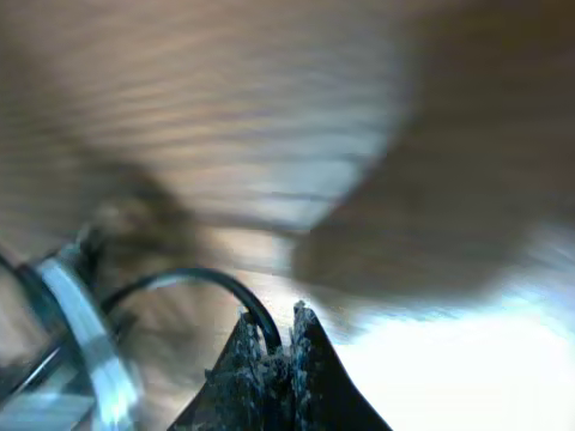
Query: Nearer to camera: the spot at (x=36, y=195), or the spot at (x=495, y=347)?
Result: The spot at (x=495, y=347).
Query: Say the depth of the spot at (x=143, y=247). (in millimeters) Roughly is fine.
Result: About 124mm.
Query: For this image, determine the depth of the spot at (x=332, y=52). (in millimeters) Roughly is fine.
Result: About 73mm.
